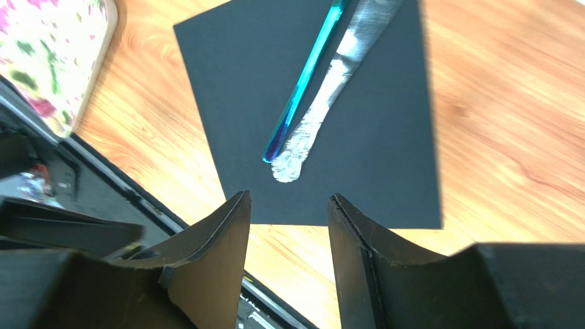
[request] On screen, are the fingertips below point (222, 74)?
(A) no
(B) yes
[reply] B
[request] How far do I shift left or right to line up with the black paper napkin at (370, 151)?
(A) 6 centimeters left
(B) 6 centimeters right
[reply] B
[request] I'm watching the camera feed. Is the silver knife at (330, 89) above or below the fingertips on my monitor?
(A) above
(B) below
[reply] A
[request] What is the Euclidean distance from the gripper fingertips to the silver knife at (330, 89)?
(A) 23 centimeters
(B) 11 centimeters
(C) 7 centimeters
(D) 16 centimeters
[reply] B
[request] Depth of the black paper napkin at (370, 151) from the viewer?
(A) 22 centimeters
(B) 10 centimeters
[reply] A
